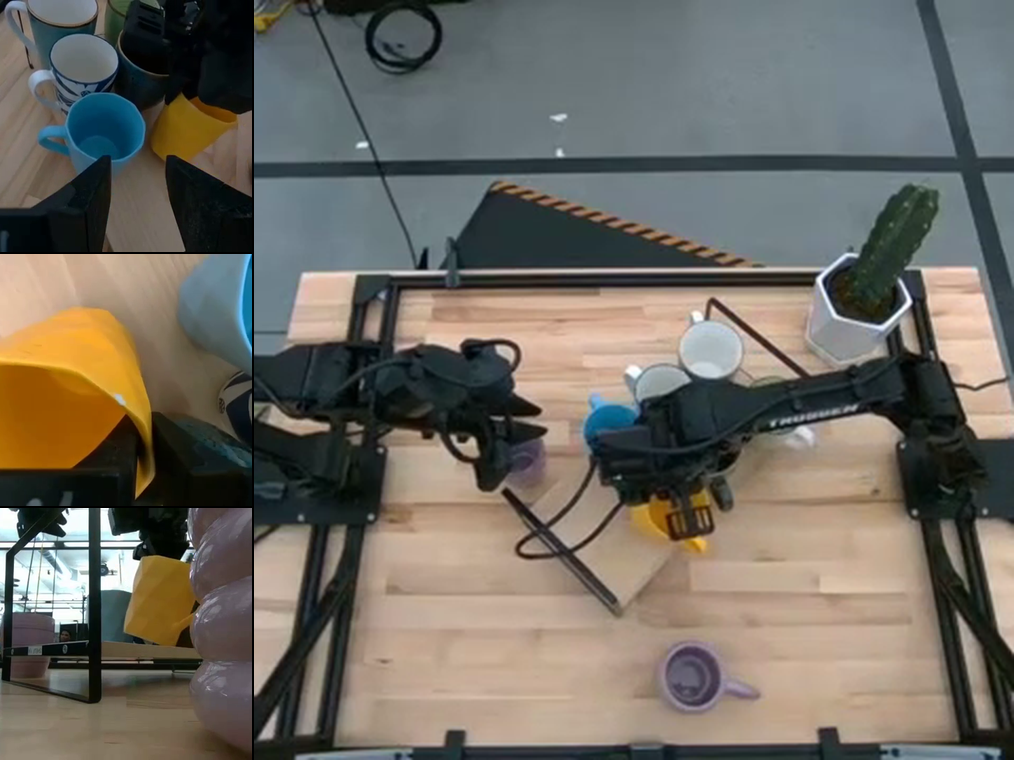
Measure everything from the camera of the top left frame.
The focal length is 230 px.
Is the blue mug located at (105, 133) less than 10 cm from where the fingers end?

No.

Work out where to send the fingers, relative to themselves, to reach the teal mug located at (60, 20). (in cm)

left: 8.5, then up: 8.5, then forward: 20.8

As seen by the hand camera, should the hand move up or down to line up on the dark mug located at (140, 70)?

up

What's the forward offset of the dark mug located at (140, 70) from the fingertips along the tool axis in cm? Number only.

18.2

